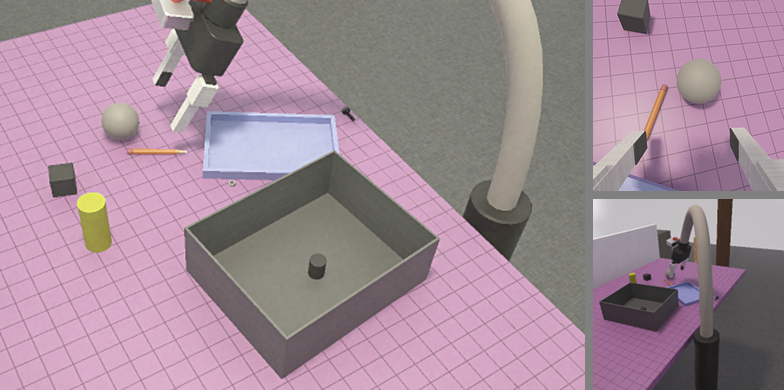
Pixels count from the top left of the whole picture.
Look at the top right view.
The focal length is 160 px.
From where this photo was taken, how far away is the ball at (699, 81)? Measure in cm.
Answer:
It's 18.1 cm away.
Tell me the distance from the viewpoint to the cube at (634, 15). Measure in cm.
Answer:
The cube at (634, 15) sits about 22.1 cm away.
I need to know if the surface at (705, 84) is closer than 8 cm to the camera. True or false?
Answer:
False
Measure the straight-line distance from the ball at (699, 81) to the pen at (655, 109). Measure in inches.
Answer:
About 2.8 in, straight-line.
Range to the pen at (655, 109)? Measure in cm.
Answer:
Its depth is about 21.3 cm.
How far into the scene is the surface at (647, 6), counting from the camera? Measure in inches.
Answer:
Depth: 9.3 in.
